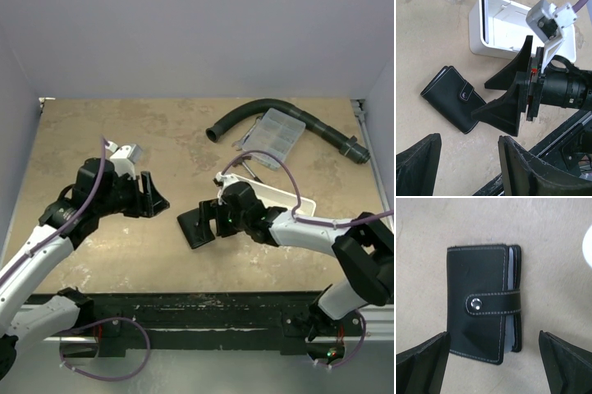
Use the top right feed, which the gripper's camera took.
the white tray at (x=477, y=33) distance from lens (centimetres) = 33.4
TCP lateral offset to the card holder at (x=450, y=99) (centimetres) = left: 4.1
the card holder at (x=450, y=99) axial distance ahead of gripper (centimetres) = 13.9
